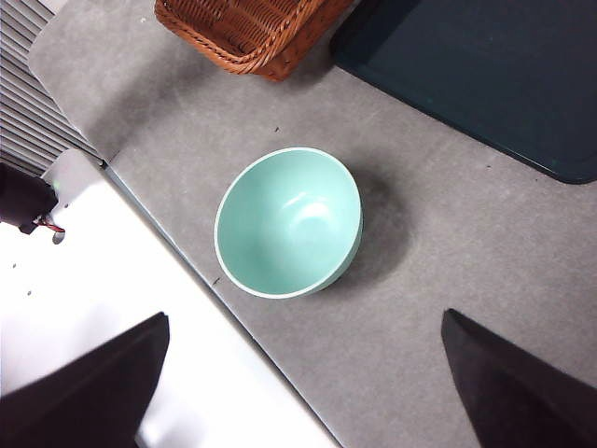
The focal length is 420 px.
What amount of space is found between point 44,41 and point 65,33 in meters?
0.047

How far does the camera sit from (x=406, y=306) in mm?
313

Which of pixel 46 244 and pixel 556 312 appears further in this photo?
pixel 46 244

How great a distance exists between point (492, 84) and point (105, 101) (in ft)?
1.478

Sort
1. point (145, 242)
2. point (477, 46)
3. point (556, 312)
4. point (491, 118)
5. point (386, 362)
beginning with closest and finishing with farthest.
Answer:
point (556, 312)
point (386, 362)
point (491, 118)
point (477, 46)
point (145, 242)

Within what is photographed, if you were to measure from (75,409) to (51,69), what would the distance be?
67.2 cm

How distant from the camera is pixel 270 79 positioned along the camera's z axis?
0.424m

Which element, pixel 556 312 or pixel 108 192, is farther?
pixel 108 192

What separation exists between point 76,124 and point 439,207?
0.468m

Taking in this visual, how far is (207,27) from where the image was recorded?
47.7cm

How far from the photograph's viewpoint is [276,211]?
1.211 feet

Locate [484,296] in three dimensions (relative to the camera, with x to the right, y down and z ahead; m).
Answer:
(0.125, 0.051, 0.295)

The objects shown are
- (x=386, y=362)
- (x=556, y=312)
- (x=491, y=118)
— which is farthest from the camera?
(x=491, y=118)

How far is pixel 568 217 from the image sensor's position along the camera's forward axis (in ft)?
0.954

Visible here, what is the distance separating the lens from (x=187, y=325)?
381 millimetres

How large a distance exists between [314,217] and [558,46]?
9.23 inches

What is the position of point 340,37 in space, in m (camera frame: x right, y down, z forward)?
(0.033, -0.182, 0.414)

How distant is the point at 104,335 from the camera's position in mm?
414

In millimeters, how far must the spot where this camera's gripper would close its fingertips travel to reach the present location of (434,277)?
212

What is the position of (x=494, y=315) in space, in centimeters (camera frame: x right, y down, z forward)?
(12.9, 6.3, 28.9)

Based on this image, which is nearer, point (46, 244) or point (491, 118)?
point (491, 118)

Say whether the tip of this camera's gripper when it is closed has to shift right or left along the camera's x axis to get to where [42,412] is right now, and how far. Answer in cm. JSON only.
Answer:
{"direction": "left", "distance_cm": 4.7}

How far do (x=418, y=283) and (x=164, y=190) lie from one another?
0.919 feet

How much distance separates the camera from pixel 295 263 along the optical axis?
35.4 centimetres

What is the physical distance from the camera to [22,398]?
0.078 meters

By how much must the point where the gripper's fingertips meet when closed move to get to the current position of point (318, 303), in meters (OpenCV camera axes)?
(0.009, 0.036, 0.219)

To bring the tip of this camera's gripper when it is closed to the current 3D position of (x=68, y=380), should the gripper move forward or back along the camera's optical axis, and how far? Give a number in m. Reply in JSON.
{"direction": "back", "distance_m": 0.039}
